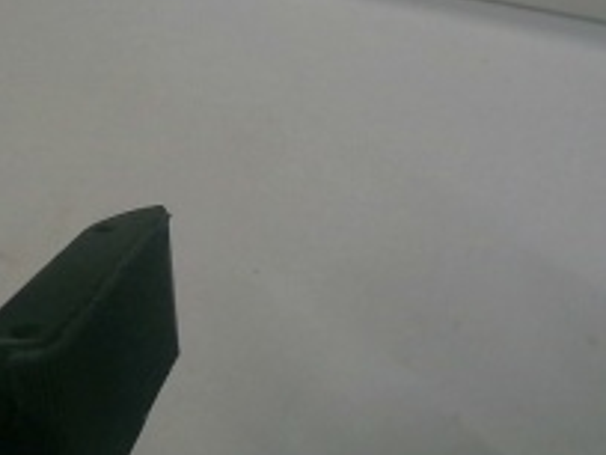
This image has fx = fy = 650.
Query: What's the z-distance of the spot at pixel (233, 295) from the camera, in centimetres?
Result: Around 15.9 cm.
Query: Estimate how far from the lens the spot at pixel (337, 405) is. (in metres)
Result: It's roughly 0.138 m from the lens.
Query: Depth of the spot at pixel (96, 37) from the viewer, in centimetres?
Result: The depth is 23.9 cm.
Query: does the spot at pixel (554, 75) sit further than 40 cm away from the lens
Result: Nope
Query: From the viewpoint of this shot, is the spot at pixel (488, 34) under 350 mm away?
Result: Yep
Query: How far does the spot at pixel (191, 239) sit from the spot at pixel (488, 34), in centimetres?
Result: Somewhere around 12.0 cm.
